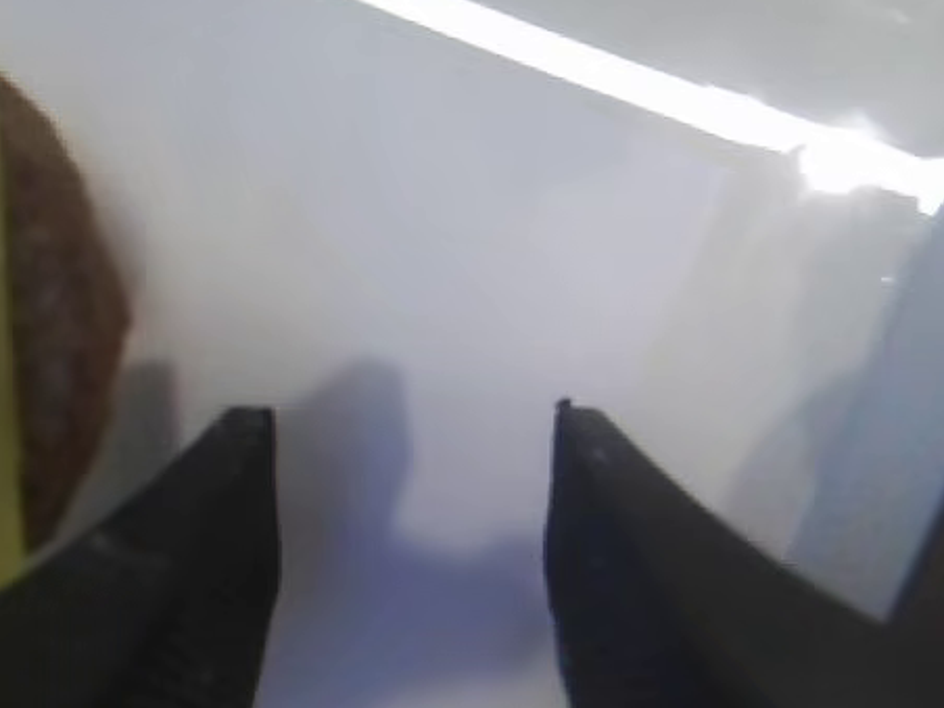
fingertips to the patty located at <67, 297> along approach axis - 0.030 m
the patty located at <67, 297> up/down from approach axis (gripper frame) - Up by 0.020 m
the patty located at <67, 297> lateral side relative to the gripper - Left
